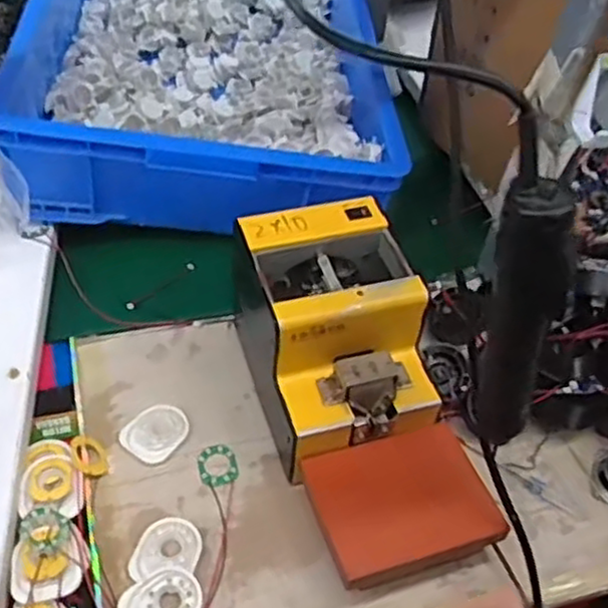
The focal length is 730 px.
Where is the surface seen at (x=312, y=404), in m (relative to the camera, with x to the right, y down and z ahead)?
(0.007, 0.079, 0.565)

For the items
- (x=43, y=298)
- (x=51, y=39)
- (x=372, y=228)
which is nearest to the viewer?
(x=372, y=228)

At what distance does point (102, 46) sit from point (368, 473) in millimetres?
690

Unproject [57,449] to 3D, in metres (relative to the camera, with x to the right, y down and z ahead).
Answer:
(-0.207, 0.123, 0.600)

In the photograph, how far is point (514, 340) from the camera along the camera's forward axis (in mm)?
446

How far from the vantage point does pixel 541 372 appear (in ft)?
2.129

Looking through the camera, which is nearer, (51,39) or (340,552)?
(340,552)

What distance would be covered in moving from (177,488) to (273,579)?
0.112 m

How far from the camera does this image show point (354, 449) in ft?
1.877

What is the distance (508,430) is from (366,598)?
0.165m

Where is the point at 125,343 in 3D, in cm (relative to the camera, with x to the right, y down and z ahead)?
(-16.9, 3.8, 68.6)

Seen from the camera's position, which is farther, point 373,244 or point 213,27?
point 213,27

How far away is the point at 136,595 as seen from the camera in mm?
521

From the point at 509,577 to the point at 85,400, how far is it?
15.06 inches

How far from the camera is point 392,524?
539 mm

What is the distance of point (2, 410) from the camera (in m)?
0.595

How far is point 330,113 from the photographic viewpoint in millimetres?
880

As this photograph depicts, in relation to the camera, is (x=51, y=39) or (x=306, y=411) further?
(x=51, y=39)

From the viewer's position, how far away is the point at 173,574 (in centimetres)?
53.1

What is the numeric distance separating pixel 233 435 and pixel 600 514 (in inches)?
12.22

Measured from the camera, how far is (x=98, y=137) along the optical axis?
69.7 cm

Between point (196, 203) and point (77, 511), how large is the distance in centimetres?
33.4

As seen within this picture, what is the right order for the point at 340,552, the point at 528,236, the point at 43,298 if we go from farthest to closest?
the point at 43,298, the point at 340,552, the point at 528,236
